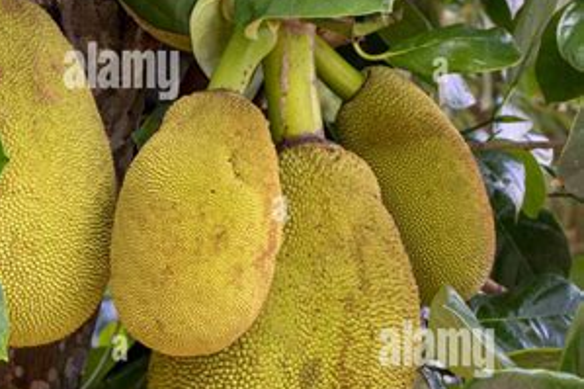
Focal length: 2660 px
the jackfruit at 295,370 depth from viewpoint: 2.05 m
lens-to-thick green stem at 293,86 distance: 2.18 m
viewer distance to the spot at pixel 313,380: 2.04 m
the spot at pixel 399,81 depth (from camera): 2.25 m
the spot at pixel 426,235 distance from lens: 2.20 m
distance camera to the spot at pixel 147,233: 2.01 m
